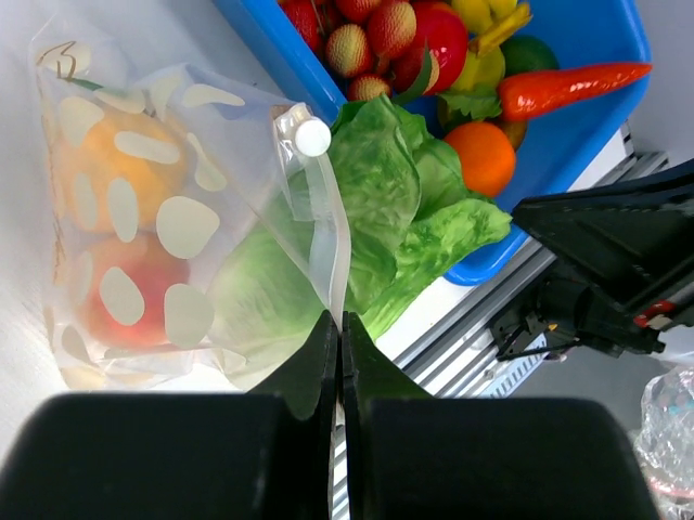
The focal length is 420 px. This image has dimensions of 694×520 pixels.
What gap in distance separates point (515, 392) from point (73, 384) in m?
0.520

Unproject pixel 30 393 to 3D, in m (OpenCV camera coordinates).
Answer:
(-0.254, 0.104, 0.334)

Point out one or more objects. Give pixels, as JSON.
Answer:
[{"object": "zipper", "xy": [322, 234]}, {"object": "zip-top bag", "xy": [162, 217]}]

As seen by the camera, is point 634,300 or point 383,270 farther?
point 634,300

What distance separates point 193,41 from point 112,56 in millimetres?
64

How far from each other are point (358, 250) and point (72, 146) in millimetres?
248

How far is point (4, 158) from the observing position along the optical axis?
0.998 ft

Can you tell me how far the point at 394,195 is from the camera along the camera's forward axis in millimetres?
179

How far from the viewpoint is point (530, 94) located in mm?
386

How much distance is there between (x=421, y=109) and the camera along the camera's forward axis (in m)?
0.436

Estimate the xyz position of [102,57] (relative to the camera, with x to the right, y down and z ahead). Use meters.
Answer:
(-0.187, -0.157, 0.318)

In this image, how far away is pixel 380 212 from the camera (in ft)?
0.582

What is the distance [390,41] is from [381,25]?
0.013m

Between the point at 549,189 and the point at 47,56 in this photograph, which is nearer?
the point at 47,56

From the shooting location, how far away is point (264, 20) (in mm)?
250

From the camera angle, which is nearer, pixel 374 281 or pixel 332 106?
pixel 374 281

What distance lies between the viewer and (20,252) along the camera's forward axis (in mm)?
317

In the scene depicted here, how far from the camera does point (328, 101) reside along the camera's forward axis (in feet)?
0.900
